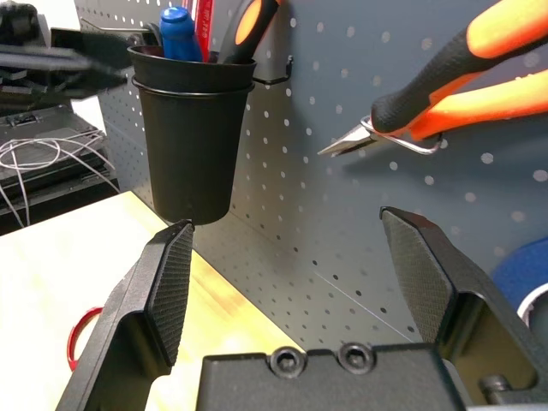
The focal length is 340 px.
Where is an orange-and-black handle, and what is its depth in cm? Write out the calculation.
Pixel: (248, 26)
Endpoints: (230, 22), (261, 37)
Apparent span = √((261 − 230)² + (37 − 22)²) = 34 px
True span ≈ 2.1 cm
Distance from the camera = focal length × true span ÷ apparent span = 340 × 2.1 ÷ 34 = 21.0 cm
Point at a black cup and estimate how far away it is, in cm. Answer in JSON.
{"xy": [193, 102], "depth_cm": 19.3}
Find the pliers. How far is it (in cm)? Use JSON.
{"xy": [510, 29], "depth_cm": 9.2}
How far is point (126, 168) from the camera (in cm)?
57.1
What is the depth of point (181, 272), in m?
0.11
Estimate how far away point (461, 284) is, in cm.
7.9
